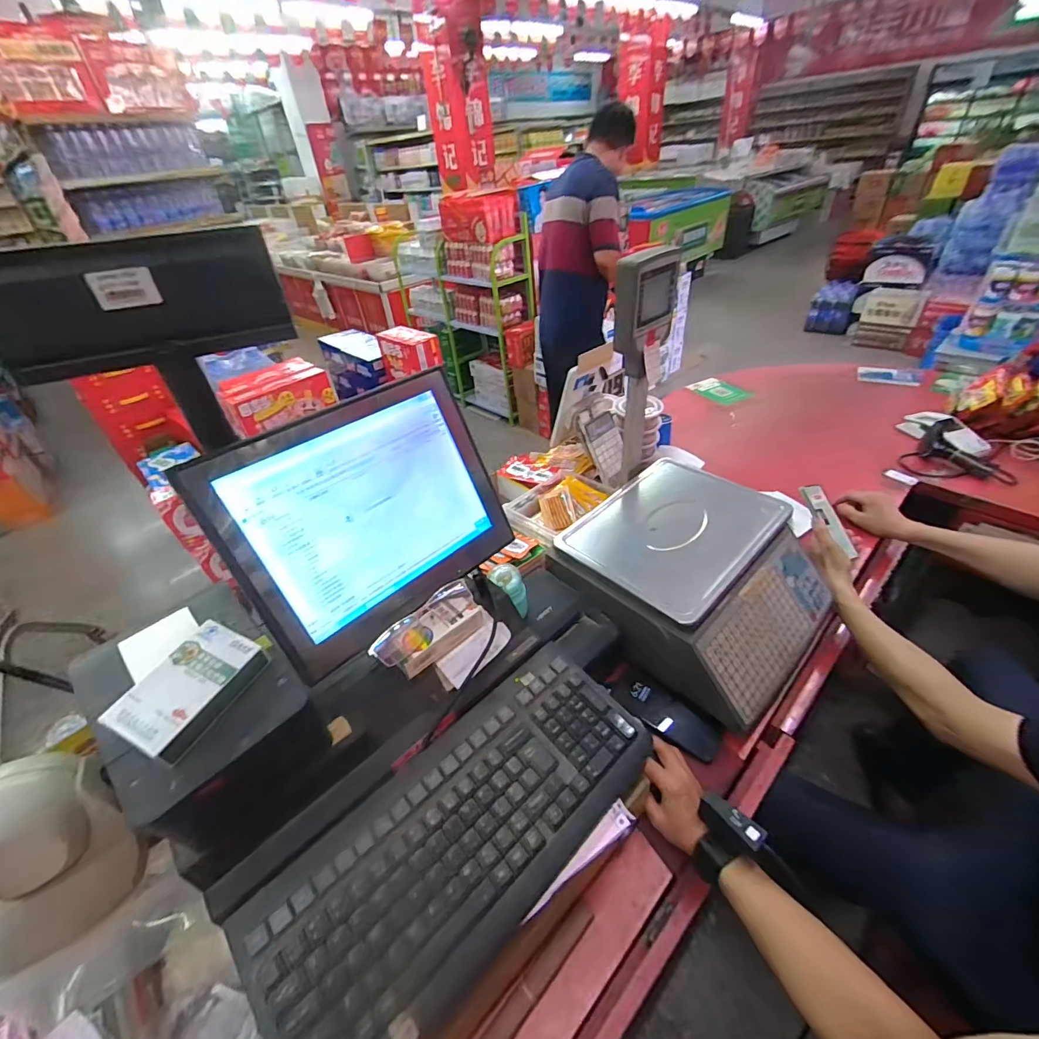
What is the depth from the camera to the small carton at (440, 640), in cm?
50.9
